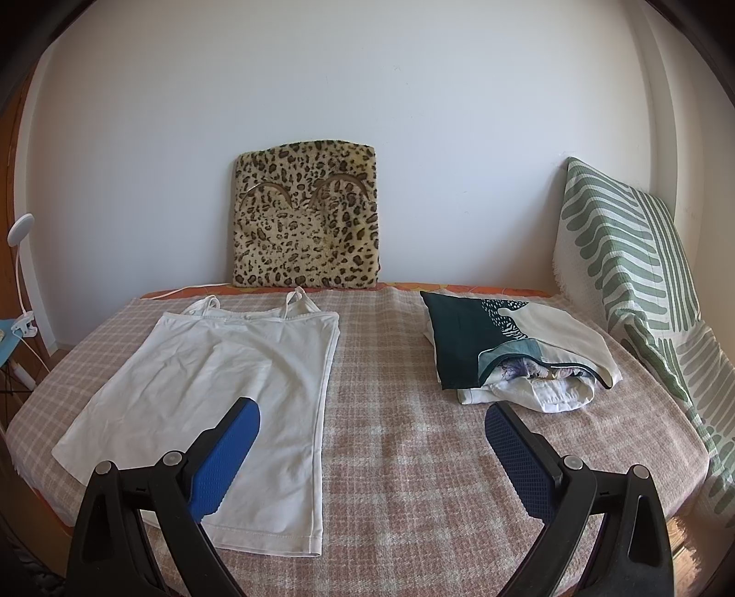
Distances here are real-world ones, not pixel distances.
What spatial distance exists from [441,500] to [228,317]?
414mm

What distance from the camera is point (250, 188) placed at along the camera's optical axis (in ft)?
2.075

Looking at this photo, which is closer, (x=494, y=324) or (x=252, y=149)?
(x=494, y=324)

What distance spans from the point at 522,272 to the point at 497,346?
548mm

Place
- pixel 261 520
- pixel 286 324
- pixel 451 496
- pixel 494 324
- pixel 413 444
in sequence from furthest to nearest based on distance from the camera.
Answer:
pixel 286 324
pixel 494 324
pixel 413 444
pixel 451 496
pixel 261 520

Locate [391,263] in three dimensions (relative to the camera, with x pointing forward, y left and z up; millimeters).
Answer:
(743, -50, 145)

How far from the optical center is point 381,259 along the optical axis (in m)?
0.736

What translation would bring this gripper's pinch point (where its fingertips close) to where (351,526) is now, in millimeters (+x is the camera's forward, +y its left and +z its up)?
(27, 15, -105)

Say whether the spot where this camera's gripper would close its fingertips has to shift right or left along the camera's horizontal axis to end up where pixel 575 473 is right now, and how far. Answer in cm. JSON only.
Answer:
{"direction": "right", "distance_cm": 5.3}

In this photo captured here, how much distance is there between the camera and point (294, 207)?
645mm

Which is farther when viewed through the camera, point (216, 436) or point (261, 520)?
point (261, 520)

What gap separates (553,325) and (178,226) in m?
0.981

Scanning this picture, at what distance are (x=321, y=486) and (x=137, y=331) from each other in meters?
0.472

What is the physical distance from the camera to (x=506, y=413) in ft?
0.288

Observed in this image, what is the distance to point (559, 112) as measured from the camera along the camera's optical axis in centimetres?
52.5

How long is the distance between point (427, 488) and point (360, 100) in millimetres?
793

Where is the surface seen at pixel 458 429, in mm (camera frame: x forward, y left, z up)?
(244, -81, -104)

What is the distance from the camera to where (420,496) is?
0.588ft

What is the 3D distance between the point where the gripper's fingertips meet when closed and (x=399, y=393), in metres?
0.170

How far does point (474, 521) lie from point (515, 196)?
754 mm

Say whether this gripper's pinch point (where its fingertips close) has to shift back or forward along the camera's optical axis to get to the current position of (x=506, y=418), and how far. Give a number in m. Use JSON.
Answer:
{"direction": "back", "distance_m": 0.043}

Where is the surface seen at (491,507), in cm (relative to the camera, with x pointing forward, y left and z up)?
(16.4, -8.9, -14.1)

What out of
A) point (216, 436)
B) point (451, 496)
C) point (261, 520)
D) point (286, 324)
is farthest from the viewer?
point (286, 324)

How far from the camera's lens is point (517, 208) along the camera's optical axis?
66.2 cm

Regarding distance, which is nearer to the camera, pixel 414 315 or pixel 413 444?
pixel 413 444

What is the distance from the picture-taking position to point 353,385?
0.303 m

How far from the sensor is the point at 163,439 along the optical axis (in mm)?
195
